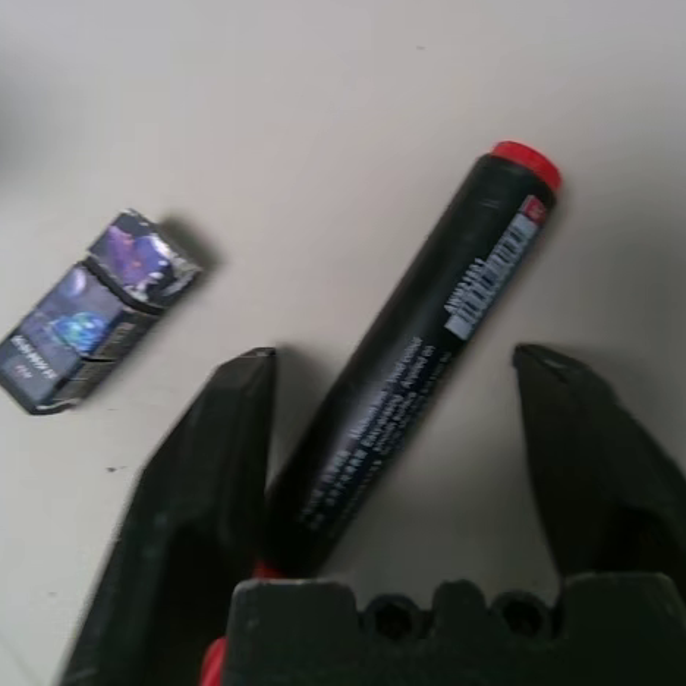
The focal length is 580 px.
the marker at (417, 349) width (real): 1.7 centimeters
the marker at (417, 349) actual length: 9.4 centimeters
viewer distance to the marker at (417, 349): 10.9 centimeters
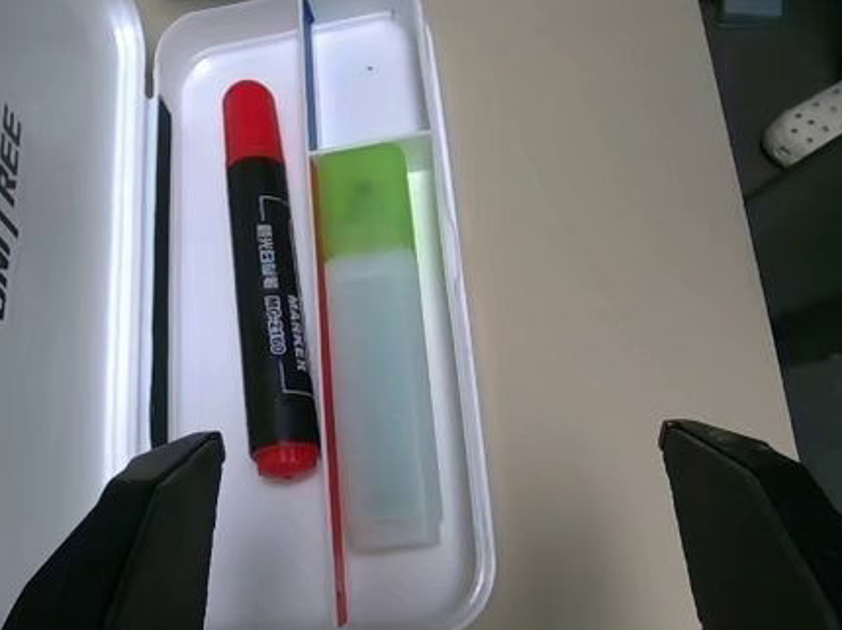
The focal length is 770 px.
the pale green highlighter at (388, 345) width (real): 2.6 centimeters
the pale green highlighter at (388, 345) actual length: 11.2 centimeters
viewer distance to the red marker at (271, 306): 20.5 centimeters
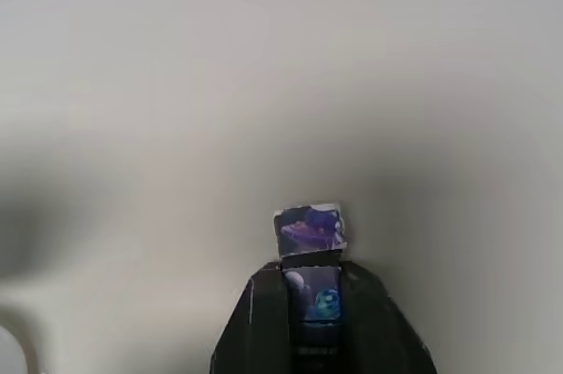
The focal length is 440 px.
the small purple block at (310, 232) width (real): 1.7 centimeters
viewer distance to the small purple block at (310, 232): 10.7 centimeters
